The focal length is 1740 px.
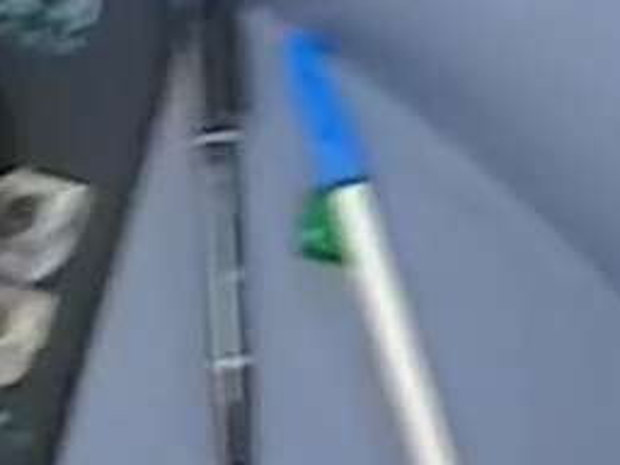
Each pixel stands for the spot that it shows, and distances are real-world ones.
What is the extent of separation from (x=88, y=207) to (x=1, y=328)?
0.041m

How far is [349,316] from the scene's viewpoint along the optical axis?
470 mm

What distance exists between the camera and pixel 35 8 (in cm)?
48.9

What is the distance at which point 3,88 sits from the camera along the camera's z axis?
48.0 centimetres

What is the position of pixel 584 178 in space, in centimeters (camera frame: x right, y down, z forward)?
(7.2, -1.4, 47.6)

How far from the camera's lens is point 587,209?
1.568 feet

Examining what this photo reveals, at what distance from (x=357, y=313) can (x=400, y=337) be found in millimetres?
13

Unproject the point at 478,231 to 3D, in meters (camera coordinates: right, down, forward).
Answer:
(0.046, 0.000, 0.490)

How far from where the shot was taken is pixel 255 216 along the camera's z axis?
0.476m

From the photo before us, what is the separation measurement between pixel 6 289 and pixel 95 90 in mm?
64

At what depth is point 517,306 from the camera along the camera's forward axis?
49.0 cm

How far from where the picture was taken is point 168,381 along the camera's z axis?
45.8 cm

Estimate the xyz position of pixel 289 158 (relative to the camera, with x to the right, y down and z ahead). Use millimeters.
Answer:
(-6, -20, 482)

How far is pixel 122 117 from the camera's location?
0.481 m

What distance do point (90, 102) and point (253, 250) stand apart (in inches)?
2.43

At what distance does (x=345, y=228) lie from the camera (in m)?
0.476

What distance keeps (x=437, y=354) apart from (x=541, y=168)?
0.061 m

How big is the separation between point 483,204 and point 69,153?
0.375ft
